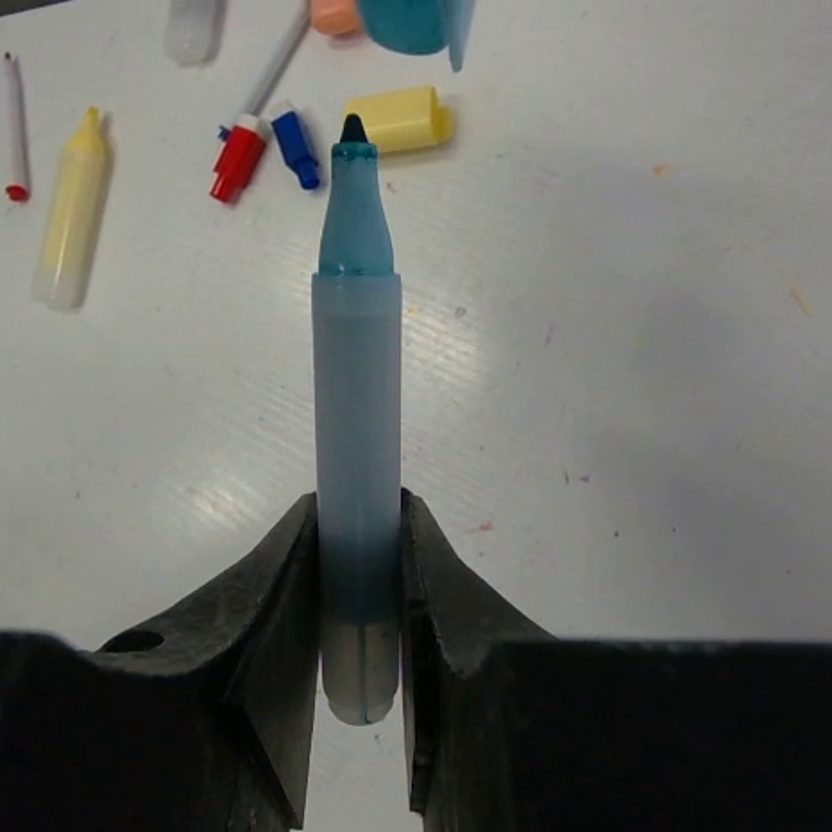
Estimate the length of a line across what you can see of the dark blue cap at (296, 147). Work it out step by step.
Real size ≈ 3.6 cm
Endpoints: (284, 113), (312, 190)
Size in pixels = √((312 - 284)² + (190 - 113)²) = 82 px
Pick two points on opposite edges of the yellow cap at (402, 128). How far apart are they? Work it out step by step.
Real size ≈ 2.4 cm
Endpoints: (396, 92), (406, 152)
Size in pixels = √((406 - 396)² + (152 - 92)²) = 61 px
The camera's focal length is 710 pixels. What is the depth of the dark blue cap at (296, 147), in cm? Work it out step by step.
Depth = focal length × real size / size in pixels = 710 × 3.6 / 82 = 31.2 cm
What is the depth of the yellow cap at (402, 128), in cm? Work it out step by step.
Depth = focal length × real size / size in pixels = 710 × 2.4 / 61 = 27.9 cm
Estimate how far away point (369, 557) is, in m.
0.12
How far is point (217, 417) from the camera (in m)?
0.32
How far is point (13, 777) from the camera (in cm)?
3.0
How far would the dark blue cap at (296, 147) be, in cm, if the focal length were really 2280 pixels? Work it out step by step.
Depth = focal length × real size / size in pixels = 2280 × 3.6 / 82 = 100.1 cm
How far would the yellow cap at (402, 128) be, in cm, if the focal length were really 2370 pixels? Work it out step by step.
Depth = focal length × real size / size in pixels = 2370 × 2.4 / 61 = 93.2 cm
